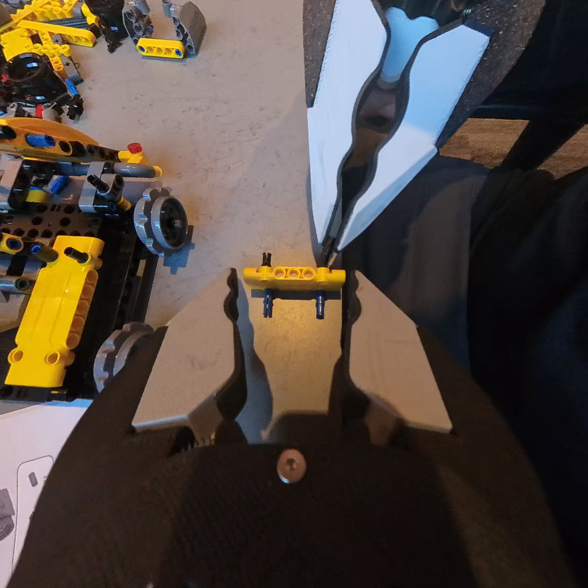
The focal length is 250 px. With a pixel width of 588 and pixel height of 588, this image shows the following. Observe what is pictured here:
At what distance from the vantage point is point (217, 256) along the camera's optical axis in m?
0.17

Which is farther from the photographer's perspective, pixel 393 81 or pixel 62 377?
pixel 393 81

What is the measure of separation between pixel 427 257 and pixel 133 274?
0.814 ft

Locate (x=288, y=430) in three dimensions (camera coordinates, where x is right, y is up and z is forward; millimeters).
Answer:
(-3, -76, 137)

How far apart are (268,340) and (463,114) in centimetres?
14.5

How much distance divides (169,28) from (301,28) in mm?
119

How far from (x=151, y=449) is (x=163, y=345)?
34 millimetres

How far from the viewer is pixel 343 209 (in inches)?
6.91

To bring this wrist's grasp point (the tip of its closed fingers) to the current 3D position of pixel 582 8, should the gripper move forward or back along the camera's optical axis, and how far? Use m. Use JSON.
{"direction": "forward", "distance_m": 0.021}

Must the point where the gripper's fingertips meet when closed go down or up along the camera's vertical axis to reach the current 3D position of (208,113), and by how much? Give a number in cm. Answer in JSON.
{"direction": "up", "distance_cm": 13.0}

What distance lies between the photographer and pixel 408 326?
3.59 inches

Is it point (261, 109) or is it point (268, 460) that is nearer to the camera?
point (268, 460)

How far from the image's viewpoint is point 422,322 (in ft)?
0.75

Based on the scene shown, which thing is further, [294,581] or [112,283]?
[112,283]

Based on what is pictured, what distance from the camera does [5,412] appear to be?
0.14 meters

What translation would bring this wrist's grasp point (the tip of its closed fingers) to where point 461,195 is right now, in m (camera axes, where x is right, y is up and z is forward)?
(0.179, 0.090, 0.110)

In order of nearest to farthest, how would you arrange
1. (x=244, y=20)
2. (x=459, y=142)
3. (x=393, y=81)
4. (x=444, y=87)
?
(x=444, y=87)
(x=393, y=81)
(x=244, y=20)
(x=459, y=142)

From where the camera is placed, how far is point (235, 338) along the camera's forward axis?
88mm

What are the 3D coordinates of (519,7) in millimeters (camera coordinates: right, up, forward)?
(86, 109, 94)

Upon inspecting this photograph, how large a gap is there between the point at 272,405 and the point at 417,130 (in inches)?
6.15

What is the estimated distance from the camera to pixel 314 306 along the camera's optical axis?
155 millimetres

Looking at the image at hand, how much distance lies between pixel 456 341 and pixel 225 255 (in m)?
0.21

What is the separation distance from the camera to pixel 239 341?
0.09 meters

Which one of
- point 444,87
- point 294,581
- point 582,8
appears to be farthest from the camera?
point 582,8

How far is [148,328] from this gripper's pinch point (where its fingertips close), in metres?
0.09

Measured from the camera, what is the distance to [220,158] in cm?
18.6

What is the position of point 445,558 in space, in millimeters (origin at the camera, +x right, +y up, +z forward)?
(24, -42, 39)
